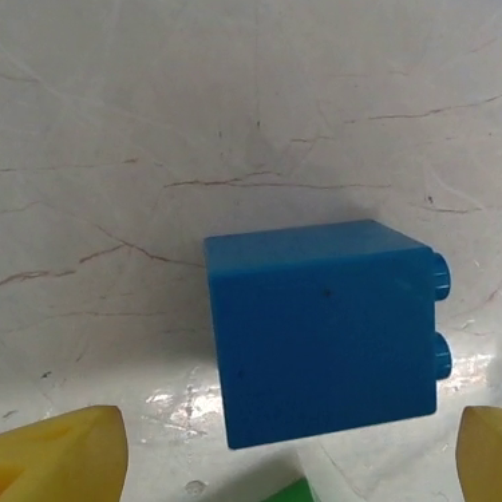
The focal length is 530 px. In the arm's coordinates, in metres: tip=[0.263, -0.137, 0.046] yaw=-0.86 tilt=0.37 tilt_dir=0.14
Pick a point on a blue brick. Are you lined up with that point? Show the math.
Blue brick: pixel (323, 331)
Spot straight below the gripper: (292, 434)
Gap right in the image ≈ 0.005 m
Gap up in the image ≈ 0.020 m
Image right, in the arm's axes = (cos(yaw), sin(yaw)) = (cos(-0.86), sin(-0.86)) = (0.652, -0.758)
Image up, in the arm's axes = (-sin(yaw), cos(yaw)) = (0.758, 0.652)
Move = gap right × image right + gap up × image up = 0.005 × (0.652, -0.758) + 0.020 × (0.758, 0.652) = (0.018, 0.009) m
Target = tip + move = (0.263, -0.137) + (0.018, 0.009) = (0.281, -0.128) m
Length of the move = √(0.018² + 0.009²) = 0.02012 m
Lined up (within 0.02 m)? 0.02012 ≥ 0.02, so no
